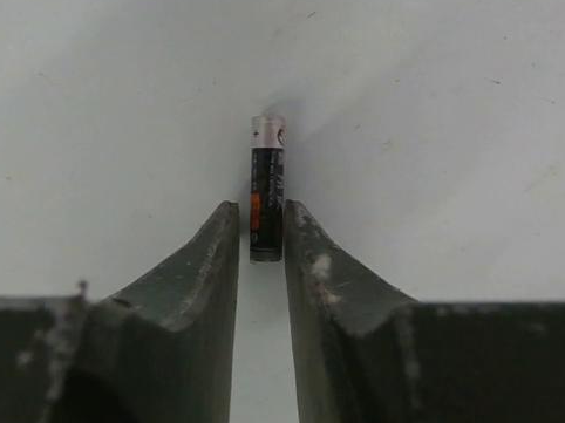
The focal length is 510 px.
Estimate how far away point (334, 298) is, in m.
0.08
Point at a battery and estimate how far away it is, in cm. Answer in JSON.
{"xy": [267, 123], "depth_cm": 14.8}
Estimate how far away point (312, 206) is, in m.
0.15
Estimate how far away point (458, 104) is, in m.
0.15
